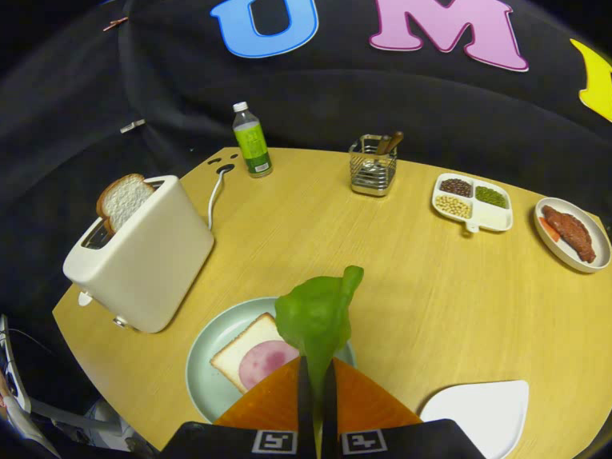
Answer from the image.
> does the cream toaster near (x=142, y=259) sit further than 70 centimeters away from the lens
No
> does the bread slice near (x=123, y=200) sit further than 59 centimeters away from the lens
No
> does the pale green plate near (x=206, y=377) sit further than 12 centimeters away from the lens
Yes
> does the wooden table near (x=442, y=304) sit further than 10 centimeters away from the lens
Yes
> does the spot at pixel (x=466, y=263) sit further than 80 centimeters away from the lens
No
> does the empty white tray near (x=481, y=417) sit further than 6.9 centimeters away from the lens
Yes
